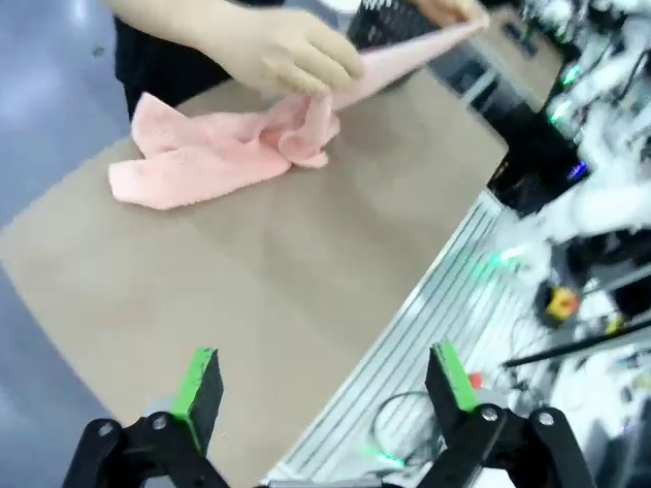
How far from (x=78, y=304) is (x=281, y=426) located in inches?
14.74

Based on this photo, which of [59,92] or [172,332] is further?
[59,92]

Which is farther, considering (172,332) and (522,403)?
(522,403)

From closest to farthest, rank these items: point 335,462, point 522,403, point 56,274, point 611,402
1. point 56,274
2. point 335,462
3. point 522,403
4. point 611,402

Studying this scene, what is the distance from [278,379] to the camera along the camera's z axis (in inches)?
22.41

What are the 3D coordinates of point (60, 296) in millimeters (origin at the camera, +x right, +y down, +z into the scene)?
(-421, 82, 486)

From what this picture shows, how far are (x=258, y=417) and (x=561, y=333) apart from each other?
970mm

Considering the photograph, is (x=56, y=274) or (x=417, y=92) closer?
(x=56, y=274)

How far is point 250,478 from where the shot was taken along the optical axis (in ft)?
1.615

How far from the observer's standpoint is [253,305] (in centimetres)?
60.1

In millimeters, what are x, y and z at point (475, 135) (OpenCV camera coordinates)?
(443, -322, 1020)

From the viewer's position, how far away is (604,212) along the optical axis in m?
0.707

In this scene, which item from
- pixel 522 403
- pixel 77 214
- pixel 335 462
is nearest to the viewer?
pixel 77 214

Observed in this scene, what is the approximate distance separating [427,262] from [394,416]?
0.345 meters

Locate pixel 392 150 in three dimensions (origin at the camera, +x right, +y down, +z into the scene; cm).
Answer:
(15.8, -22.2, 85.6)

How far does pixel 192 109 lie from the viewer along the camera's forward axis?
0.698 metres

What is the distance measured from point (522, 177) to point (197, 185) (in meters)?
2.261

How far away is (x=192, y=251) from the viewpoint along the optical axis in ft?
1.957

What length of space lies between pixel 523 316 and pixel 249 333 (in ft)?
2.730

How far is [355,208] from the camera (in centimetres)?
74.8

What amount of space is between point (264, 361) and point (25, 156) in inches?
63.53

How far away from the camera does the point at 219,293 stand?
58.8 cm

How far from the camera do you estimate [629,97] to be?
210.3 centimetres
